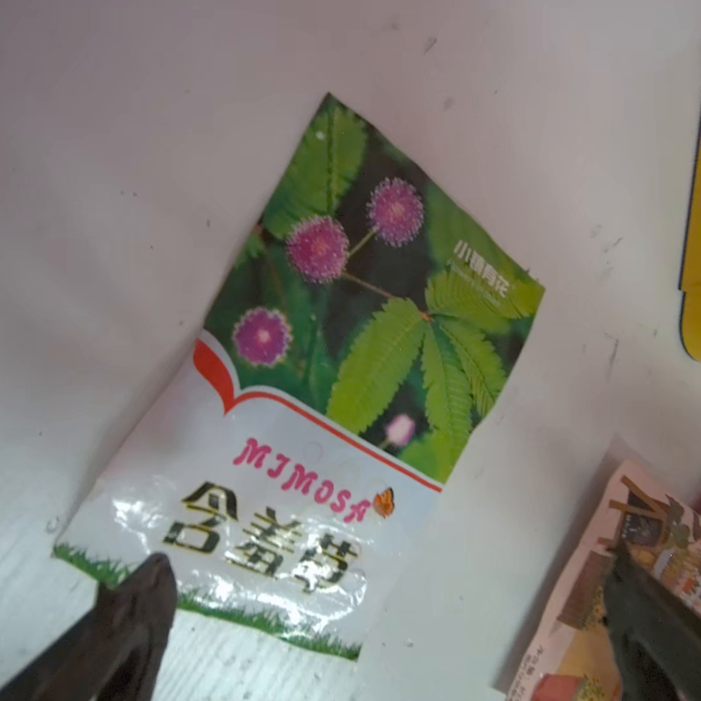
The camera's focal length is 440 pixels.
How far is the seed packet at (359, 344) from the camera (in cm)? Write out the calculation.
True size ≈ 14.9 cm
Opposite edges: (199, 611), (448, 198)
Apparent size = √((448 − 199)² + (611 − 198)²) = 482 px
Distance = focal length × true size / apparent size = 440 × 14.9 / 482 = 13.6 cm
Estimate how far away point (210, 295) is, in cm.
12.9
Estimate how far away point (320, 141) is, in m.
0.135
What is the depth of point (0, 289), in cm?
11.0
